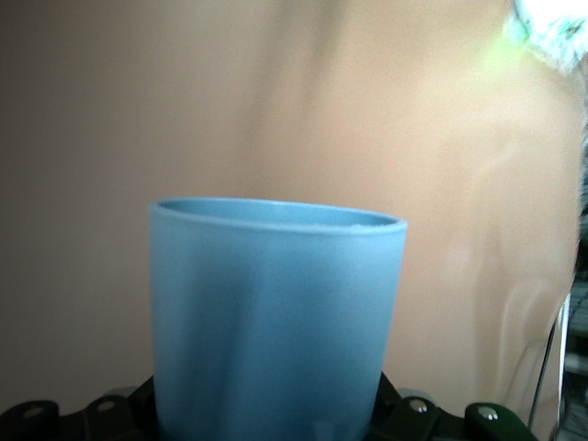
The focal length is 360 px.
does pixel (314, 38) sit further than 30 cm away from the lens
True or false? True
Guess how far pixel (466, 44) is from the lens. 70.1 cm
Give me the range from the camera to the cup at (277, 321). 8.7 cm
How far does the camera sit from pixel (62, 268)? 42.8 cm
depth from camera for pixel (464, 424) 10.4 cm
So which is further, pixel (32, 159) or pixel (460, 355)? Pixel (460, 355)
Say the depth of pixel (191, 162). 49.6 cm
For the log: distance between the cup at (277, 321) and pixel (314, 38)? 59.8 cm
